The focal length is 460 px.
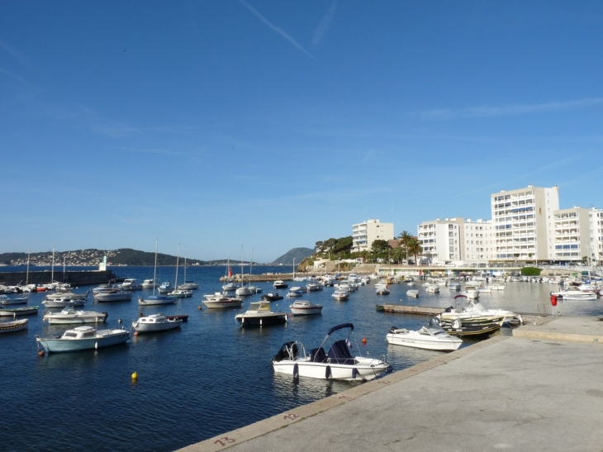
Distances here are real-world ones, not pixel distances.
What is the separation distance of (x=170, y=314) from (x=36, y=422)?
43447 millimetres

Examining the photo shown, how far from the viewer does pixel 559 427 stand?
39.3 ft

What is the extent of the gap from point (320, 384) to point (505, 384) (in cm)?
1111

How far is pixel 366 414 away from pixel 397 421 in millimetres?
1062

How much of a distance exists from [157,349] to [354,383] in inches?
749

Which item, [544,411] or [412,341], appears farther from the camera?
[412,341]

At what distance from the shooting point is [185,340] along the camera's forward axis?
41.3 meters

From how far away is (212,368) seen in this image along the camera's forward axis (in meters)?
30.2

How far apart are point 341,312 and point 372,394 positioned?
46519 millimetres

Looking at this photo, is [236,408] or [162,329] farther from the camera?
[162,329]

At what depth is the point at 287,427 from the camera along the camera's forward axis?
1264cm

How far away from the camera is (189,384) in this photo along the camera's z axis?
26375mm

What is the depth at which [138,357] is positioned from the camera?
3428 centimetres

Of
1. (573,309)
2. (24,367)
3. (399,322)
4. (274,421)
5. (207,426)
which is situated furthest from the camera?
(573,309)

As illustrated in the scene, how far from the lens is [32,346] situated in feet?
128

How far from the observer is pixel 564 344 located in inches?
933

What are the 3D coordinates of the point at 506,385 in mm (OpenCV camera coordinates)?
(7246, 5628, 16203)

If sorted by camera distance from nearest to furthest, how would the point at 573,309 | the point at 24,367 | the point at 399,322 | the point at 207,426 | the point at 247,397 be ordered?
the point at 207,426 → the point at 247,397 → the point at 24,367 → the point at 399,322 → the point at 573,309

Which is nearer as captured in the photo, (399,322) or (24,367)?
(24,367)

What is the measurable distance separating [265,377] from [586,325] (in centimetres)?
2038

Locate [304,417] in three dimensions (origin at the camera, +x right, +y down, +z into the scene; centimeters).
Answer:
(8, 558, 1336)

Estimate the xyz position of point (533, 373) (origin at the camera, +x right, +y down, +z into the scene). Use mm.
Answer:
(9000, 5743, 17828)

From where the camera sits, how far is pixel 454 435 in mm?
11703
